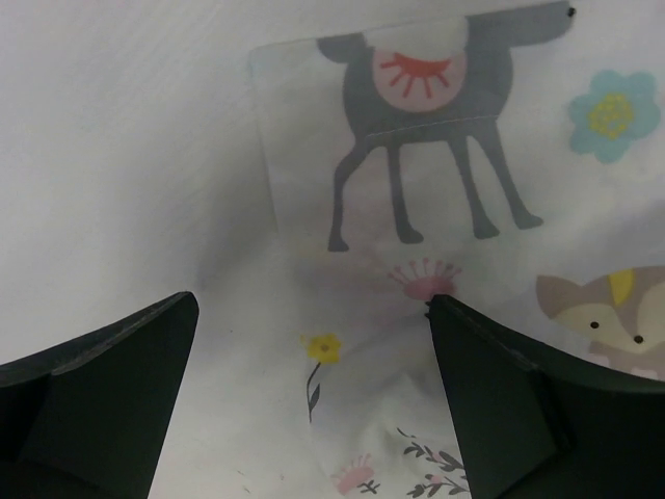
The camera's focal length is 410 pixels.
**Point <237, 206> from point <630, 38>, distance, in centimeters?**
Approx. 12.3 cm.

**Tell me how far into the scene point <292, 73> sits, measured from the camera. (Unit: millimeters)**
Approx. 119 mm.

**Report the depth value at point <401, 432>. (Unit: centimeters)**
Approx. 15.8 cm.

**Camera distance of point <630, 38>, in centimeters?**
Approx. 10.9 cm.

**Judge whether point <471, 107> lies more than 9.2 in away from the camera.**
No.

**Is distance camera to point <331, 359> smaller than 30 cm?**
Yes.

